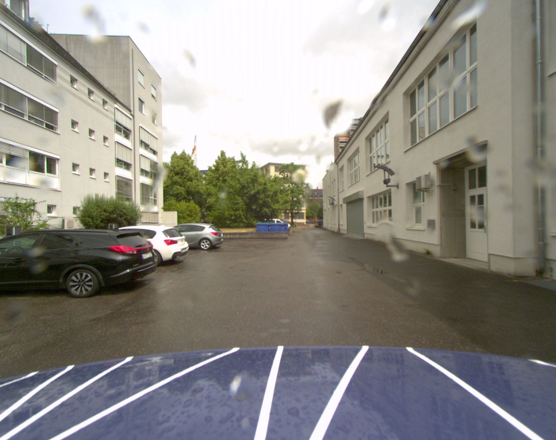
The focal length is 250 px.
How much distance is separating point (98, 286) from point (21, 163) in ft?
61.1

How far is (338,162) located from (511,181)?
23.8 m

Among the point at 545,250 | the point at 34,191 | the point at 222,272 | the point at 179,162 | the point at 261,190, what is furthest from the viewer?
the point at 179,162

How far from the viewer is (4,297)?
212 inches

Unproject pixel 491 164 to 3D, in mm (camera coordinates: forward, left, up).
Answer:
(6546, -5652, 1462)

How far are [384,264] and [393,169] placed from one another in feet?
19.9

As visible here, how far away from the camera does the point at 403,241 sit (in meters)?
12.1

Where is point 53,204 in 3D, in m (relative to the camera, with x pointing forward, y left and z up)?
(16.15, 14.20, 0.97)

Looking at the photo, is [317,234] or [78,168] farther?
[317,234]

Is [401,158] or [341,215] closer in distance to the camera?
[401,158]

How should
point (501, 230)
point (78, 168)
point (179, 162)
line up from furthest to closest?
point (179, 162) > point (78, 168) > point (501, 230)

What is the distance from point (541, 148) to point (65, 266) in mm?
10757

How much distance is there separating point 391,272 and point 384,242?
7.36 meters

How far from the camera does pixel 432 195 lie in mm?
9378

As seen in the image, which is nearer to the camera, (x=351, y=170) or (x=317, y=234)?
(x=351, y=170)

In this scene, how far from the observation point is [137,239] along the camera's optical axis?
655cm

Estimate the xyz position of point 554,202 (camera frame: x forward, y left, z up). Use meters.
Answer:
(5.53, -6.21, 0.38)

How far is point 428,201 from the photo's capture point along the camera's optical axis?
9735mm

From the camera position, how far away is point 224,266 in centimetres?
946

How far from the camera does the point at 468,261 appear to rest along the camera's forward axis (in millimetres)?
8732

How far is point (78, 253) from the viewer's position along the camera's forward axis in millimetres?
5408

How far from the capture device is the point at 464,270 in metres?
7.75

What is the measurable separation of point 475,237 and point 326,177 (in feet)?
113
